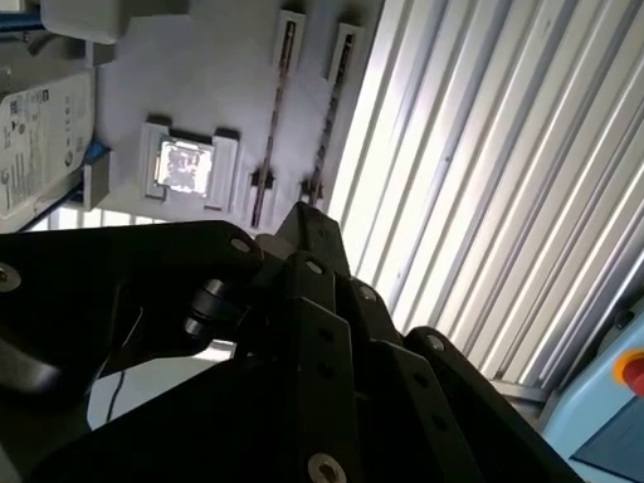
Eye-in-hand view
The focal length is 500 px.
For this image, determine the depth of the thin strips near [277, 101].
331 mm.
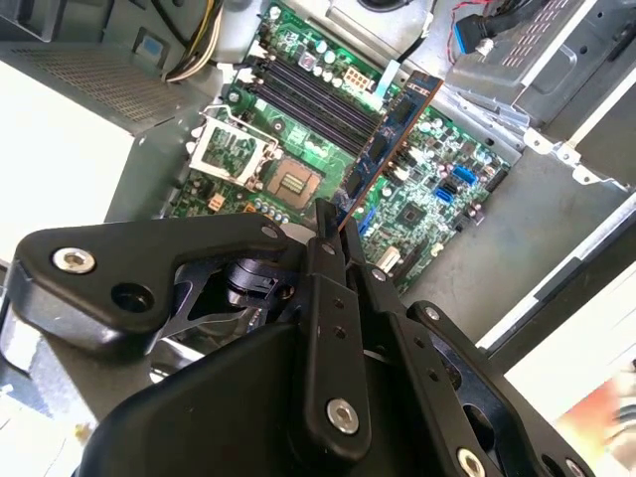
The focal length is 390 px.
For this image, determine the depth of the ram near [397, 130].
140 mm.
